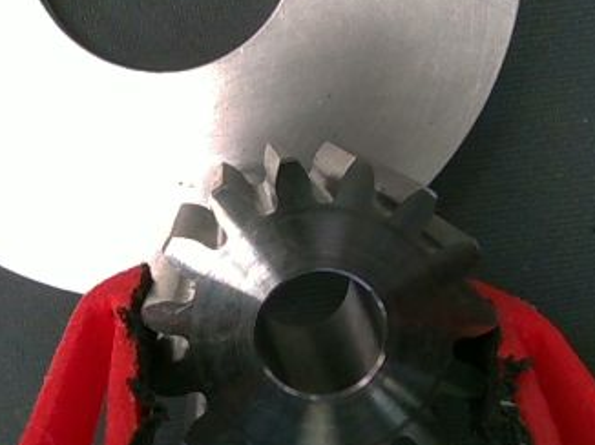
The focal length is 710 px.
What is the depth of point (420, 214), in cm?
8.3
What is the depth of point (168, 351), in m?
0.08
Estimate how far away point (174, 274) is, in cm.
8.8
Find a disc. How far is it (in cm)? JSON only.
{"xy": [52, 157], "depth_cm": 13.1}
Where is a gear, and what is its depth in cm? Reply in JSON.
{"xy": [311, 303], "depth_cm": 9.2}
